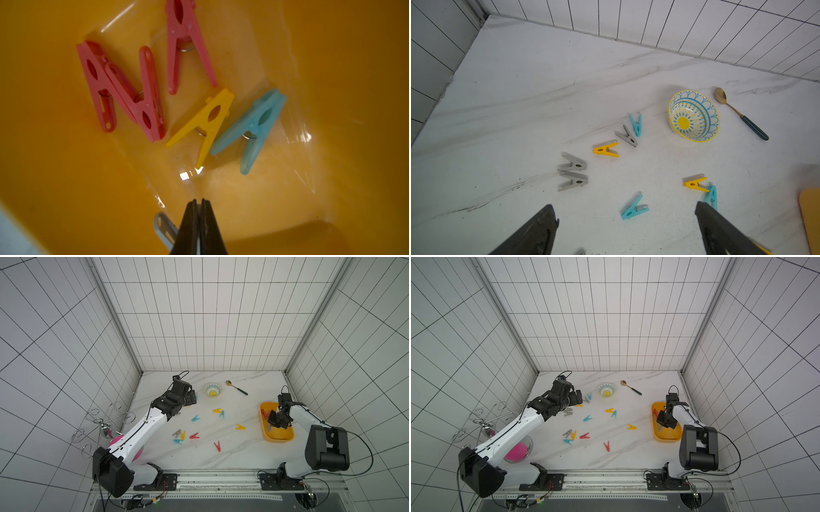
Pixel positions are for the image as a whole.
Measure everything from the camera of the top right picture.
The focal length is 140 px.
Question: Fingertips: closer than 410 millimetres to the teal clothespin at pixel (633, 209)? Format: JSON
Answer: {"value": true}

